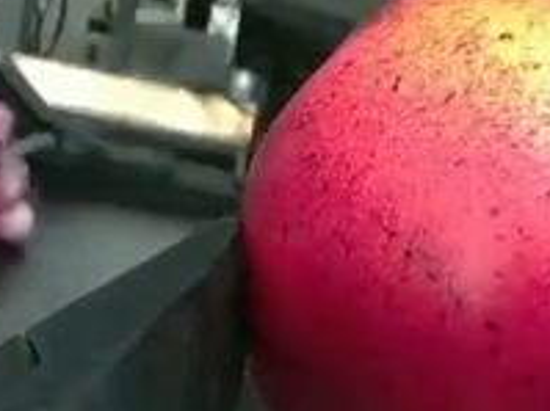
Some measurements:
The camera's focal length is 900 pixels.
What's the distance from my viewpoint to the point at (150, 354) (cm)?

about 8.5 centimetres

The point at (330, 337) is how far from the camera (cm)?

about 9.3 centimetres

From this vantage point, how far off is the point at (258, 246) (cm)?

about 10.1 centimetres

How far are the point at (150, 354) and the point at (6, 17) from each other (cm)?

about 157.4 centimetres

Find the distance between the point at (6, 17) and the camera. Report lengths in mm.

about 1568 millimetres

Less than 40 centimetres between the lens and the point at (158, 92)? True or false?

false

